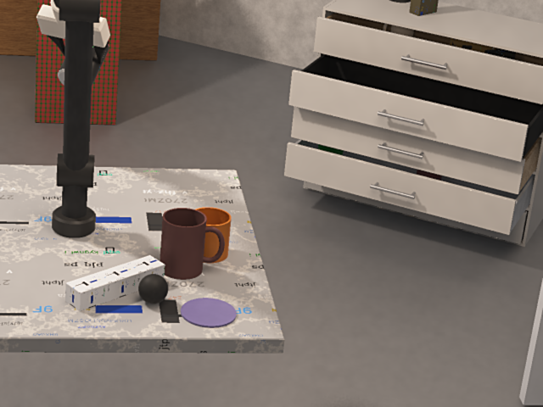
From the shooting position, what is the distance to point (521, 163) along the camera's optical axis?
394.7 cm

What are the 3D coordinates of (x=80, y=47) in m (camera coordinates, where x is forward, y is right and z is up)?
(2.464, -0.330, 0.270)

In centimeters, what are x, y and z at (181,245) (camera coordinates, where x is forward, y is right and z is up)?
(256.3, -16.1, -7.5)

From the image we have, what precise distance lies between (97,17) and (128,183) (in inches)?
23.39

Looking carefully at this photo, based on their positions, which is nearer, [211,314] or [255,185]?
[211,314]

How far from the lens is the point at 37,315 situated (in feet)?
7.99

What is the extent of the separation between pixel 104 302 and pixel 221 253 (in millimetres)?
243

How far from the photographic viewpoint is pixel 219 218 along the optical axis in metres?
2.70

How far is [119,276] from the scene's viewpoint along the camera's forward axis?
2505mm

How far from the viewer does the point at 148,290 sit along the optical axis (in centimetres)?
247.4

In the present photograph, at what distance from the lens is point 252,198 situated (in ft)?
14.35

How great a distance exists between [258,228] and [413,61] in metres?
0.67

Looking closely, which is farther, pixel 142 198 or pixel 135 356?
pixel 135 356

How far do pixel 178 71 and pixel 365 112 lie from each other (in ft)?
4.72

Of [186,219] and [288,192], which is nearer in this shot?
[186,219]

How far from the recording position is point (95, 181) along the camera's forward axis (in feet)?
9.64

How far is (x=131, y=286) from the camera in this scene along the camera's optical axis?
8.275 ft
